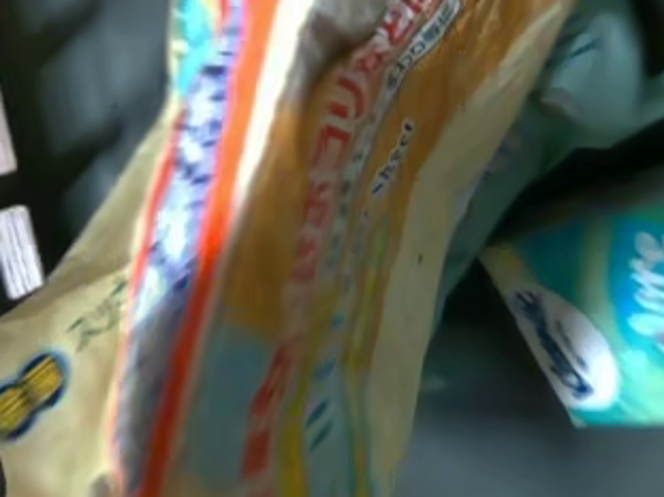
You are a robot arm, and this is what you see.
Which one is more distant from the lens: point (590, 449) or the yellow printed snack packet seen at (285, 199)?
Point (590, 449)
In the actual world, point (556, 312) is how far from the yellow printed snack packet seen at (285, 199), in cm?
8.8 cm
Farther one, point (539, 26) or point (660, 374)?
Point (660, 374)
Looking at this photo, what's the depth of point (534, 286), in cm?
15.4 cm
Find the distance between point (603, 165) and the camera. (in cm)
15.6 cm
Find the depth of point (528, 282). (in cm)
15.5 cm
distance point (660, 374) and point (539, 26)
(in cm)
7.7 cm
